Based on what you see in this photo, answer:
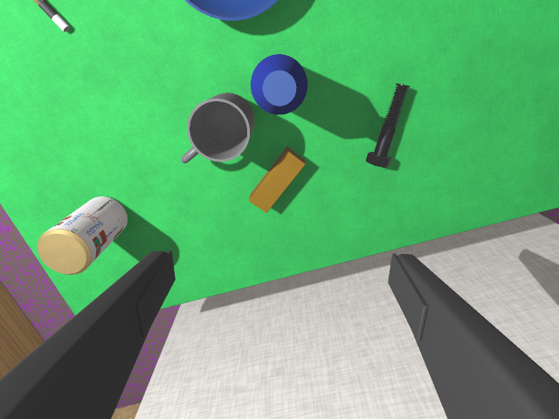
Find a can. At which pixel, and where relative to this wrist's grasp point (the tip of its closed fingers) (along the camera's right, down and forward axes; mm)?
(82, 236), offset (-247, 11, 293)

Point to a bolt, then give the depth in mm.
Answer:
(388, 129), 463 mm

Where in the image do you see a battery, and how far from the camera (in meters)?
(52,15), 0.420 meters

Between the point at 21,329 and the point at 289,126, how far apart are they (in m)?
1.464

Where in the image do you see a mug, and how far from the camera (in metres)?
(219, 127), 0.481 metres

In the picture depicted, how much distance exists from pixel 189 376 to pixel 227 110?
611 mm

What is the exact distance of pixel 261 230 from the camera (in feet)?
1.800

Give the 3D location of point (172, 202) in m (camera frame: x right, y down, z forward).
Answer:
(-0.167, -0.010, 0.529)

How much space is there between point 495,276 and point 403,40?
598mm

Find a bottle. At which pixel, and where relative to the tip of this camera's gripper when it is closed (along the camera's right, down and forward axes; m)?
[279, 84], offset (-0.001, -0.133, 0.169)

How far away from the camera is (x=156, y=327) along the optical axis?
1.402m

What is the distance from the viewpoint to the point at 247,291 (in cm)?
100.4

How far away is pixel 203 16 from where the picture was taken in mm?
430

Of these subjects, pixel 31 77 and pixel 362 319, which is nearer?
pixel 31 77

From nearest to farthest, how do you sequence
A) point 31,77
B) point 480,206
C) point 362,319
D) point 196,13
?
point 196,13, point 31,77, point 480,206, point 362,319

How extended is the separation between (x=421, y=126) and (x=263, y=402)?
57.0 cm

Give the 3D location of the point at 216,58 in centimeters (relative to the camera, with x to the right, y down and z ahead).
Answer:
(-8.4, -20.1, 44.9)

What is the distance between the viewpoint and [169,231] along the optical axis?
54.8 centimetres

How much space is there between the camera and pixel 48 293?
1.333 m

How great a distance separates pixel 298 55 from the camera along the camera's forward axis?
44.9 cm

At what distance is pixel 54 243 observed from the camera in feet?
1.371

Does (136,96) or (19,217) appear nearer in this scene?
(136,96)

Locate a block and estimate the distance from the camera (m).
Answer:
[277, 179], 0.484 m
